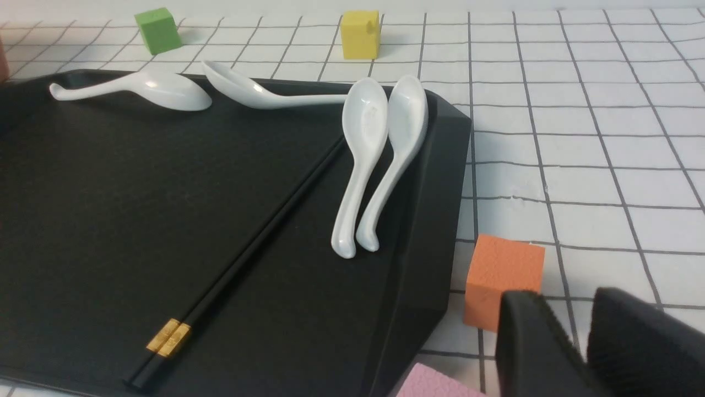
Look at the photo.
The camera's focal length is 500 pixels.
**Please compare the surface at (433, 257) and the surface at (425, 137) and say which is nearer to the camera. Answer in a sentence.**
Out of the surface at (433, 257) and the surface at (425, 137), closest to the camera is the surface at (433, 257).

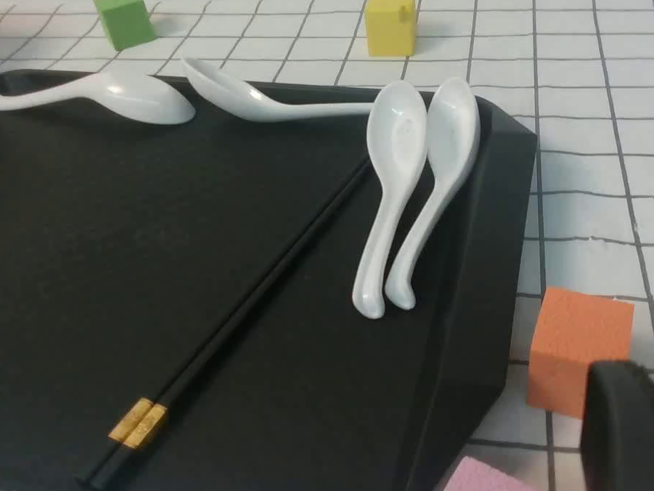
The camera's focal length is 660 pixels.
**Please compare the surface at (345, 211) and the surface at (592, 383) and say which is nearer to the camera. Answer in a sentence.**
Out of the surface at (345, 211) and the surface at (592, 383), closest to the camera is the surface at (592, 383).

